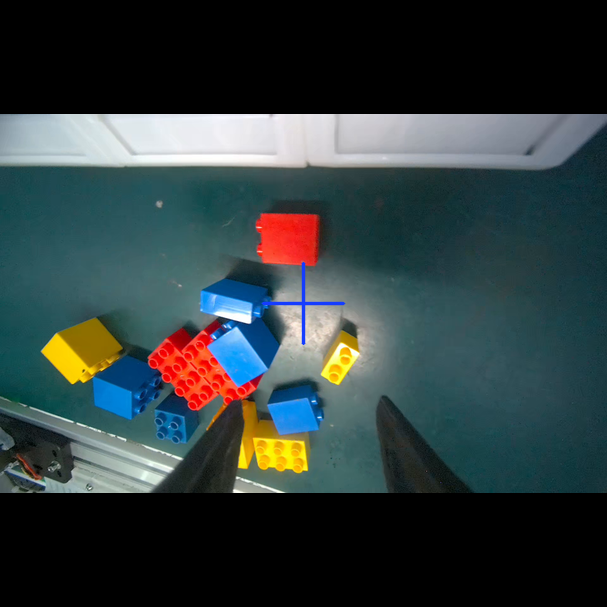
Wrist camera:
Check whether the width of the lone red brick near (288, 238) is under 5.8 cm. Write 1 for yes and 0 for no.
1

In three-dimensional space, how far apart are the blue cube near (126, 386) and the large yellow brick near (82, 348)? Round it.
5 cm

